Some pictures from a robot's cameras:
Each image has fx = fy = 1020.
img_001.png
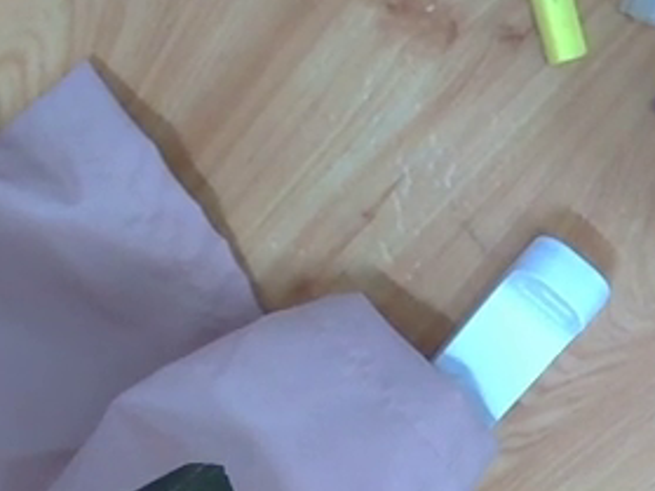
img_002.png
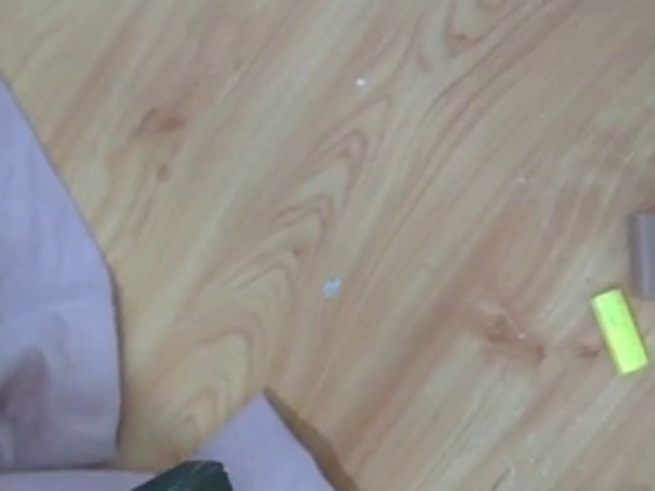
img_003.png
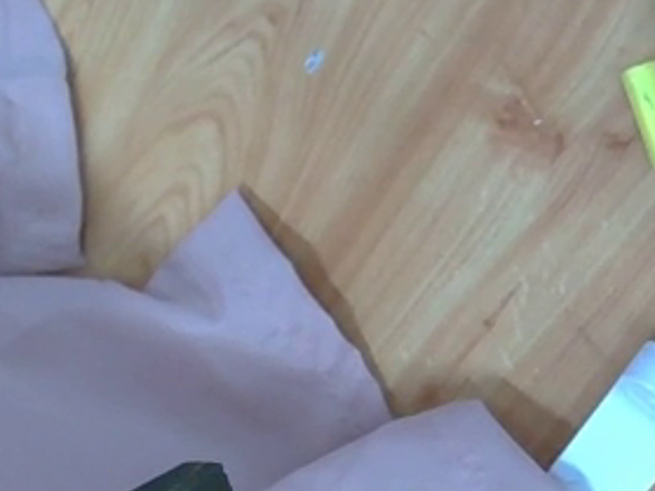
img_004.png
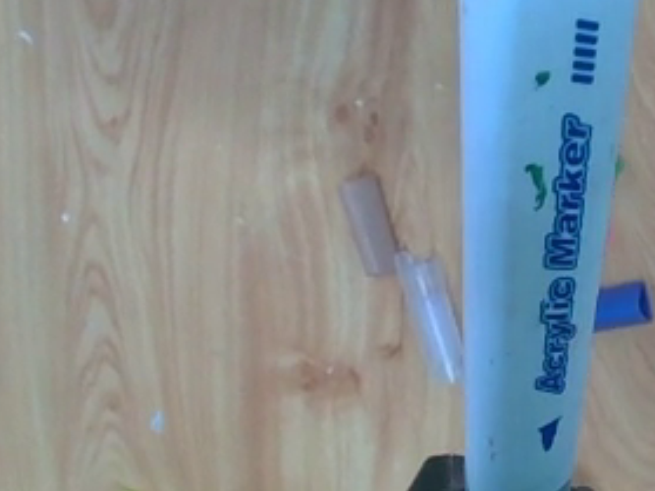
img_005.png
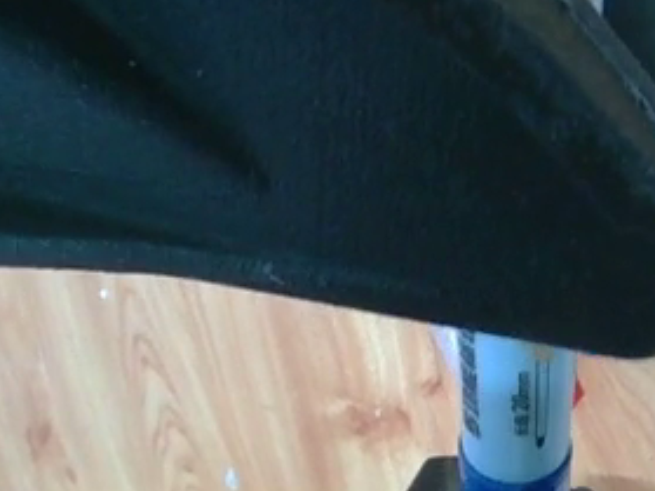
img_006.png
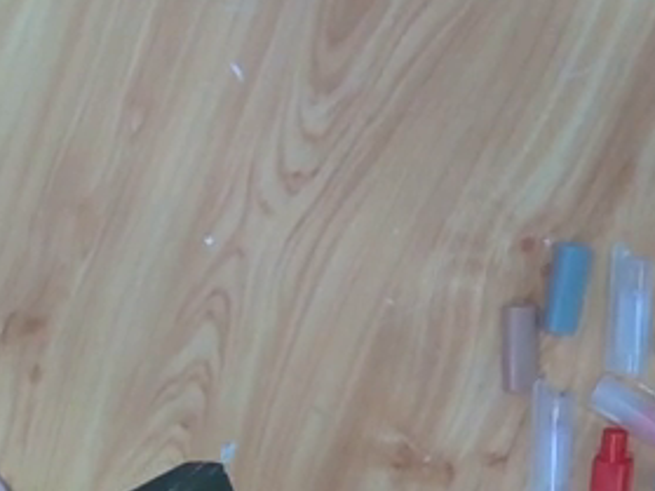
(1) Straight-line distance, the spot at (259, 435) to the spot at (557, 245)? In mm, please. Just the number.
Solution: 143
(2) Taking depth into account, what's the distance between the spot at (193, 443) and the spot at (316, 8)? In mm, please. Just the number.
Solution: 175
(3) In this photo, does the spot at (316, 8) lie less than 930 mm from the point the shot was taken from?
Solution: yes
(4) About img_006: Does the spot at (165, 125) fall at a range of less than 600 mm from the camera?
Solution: yes
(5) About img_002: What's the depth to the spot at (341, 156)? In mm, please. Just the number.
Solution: 422
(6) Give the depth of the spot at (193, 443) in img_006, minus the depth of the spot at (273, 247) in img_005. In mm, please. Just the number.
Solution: 339
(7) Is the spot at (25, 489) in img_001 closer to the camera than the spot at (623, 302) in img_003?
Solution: no
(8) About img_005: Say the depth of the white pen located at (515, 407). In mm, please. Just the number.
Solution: 90
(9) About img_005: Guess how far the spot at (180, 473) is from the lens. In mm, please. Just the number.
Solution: 410
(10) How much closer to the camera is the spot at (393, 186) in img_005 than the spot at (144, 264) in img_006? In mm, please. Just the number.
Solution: 352
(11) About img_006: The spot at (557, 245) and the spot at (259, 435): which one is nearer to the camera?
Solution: spot at (557, 245)
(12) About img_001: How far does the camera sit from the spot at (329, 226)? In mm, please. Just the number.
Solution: 356
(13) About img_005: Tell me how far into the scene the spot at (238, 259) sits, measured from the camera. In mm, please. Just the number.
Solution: 80
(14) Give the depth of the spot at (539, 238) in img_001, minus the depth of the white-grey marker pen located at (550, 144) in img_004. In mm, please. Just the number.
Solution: 236
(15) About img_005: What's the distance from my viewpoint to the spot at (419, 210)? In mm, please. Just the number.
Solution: 72
